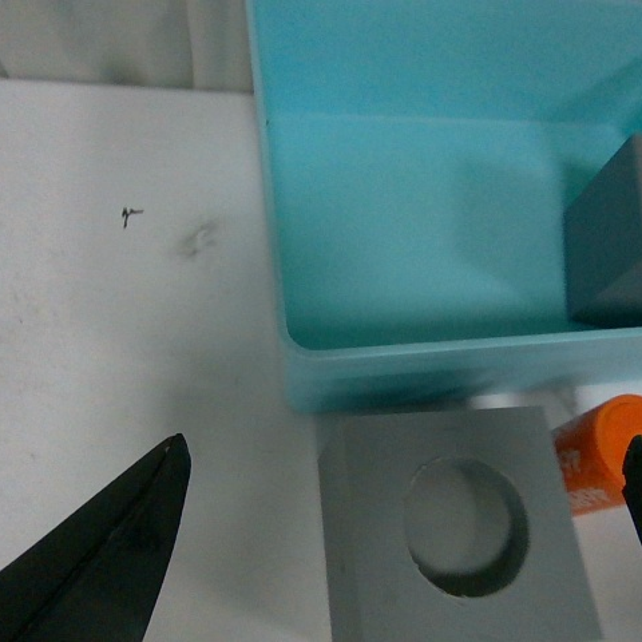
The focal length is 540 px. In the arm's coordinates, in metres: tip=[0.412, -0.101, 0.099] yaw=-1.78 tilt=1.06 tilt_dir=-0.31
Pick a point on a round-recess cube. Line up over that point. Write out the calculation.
Round-recess cube: at (455, 537)
Spot straight below the gripper: (290, 559)
Error right in the picture ≈ 0.054 m
Error up in the picture ≈ 0.000 m
Picture right, in the arm's axes = (cos(yaw), sin(yaw)) = (cos(-1.78), sin(-1.78)) = (-0.208, -0.978)
Picture up, in the arm's axes = (-sin(yaw), cos(yaw)) = (0.978, -0.208)
Move = error right · picture right + error up · picture up = 0.054 · (-0.208, -0.978) + 0.000 · (0.978, -0.208) = (-0.011, -0.053) m
New position = tip + move = (0.412, -0.101) + (-0.011, -0.053) = (0.401, -0.154) m
Length of the move = √((-0.011)² + (-0.053)²) = 0.054 m
Lined up already (within 0.02 m)? 0.054 ≥ 0.02, so no
